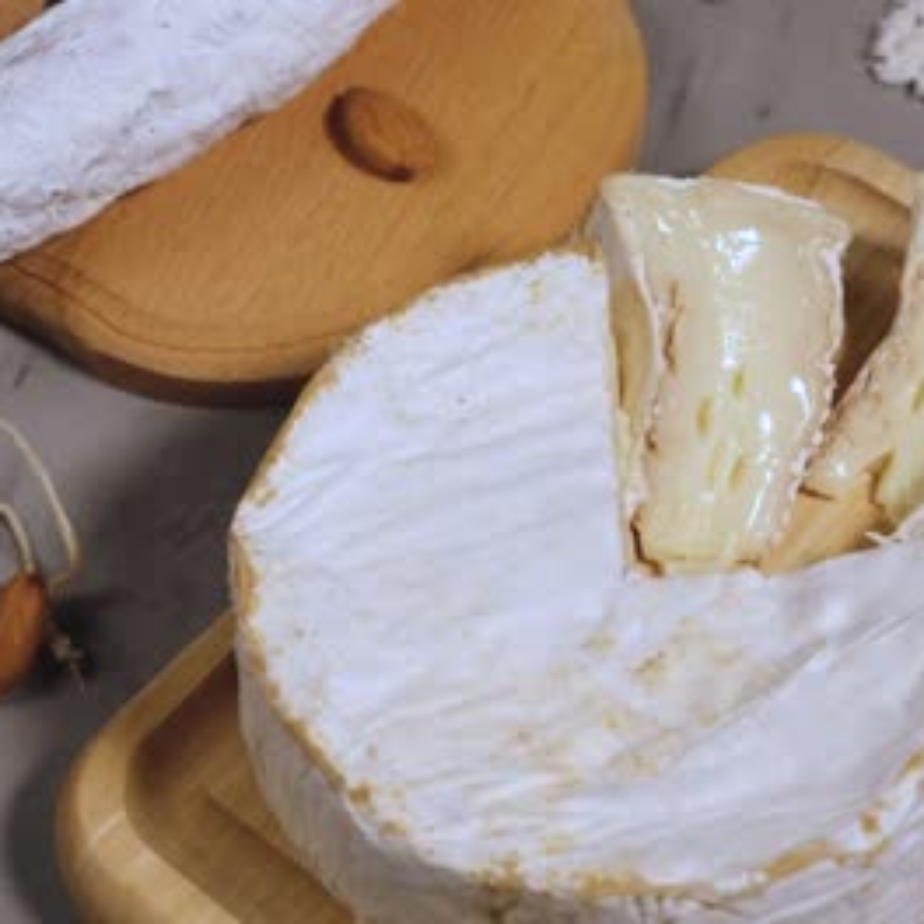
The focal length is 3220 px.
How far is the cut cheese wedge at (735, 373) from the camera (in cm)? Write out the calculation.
Edges: (718, 179), (718, 570)
Real span ≈ 6.3 cm
Span in the image = 570 - 179 = 391 px
Depth = focal length * real span / span in the image = 3220 * 6.3 / 391 = 51.9 cm
